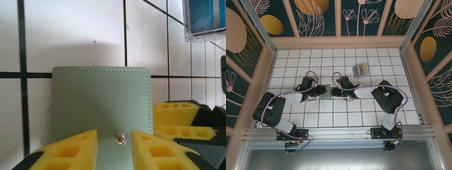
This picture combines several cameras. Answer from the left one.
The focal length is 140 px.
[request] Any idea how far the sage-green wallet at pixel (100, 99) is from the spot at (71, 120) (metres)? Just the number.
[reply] 0.025
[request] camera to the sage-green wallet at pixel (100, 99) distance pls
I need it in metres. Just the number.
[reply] 0.099
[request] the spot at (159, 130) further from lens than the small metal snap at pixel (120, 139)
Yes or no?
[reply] yes
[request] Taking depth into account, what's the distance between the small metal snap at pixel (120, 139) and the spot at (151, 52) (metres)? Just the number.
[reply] 0.132
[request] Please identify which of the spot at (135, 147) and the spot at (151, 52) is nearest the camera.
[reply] spot at (135, 147)
